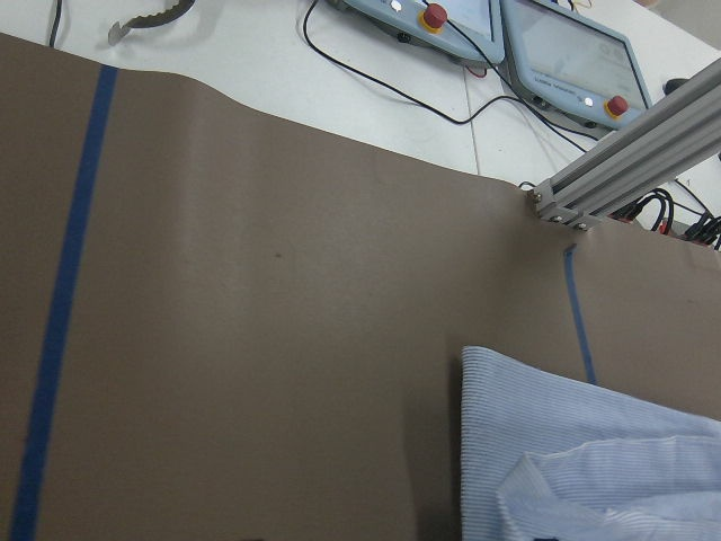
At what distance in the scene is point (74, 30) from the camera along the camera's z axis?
0.47 metres

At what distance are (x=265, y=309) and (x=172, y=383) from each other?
0.236 feet

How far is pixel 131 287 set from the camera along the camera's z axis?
0.988ft

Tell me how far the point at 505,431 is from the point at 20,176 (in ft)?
1.15

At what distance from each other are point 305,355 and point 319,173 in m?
0.14

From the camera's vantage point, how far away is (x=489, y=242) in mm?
453

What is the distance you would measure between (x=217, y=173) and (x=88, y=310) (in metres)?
0.12

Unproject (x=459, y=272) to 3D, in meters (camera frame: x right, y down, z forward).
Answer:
(0.079, -0.001, 0.423)

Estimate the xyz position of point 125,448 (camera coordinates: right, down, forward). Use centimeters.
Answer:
(-12.1, 9.0, 26.9)

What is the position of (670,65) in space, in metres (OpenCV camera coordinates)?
(0.619, -0.415, 1.041)

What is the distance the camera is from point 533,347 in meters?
0.43

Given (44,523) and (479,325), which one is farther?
(479,325)

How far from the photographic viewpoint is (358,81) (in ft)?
2.01

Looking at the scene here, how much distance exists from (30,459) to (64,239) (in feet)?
0.39

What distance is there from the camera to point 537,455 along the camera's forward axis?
0.38 m

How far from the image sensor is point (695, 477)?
17.85 inches

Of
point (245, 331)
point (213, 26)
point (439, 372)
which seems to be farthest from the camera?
point (213, 26)

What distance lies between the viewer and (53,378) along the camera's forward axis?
266mm

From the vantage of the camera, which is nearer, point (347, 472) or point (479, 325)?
point (347, 472)

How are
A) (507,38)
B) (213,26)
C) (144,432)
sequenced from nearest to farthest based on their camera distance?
(144,432) → (213,26) → (507,38)

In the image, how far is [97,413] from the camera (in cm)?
26.9

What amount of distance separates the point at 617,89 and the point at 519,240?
0.52 meters

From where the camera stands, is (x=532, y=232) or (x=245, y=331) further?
(x=532, y=232)
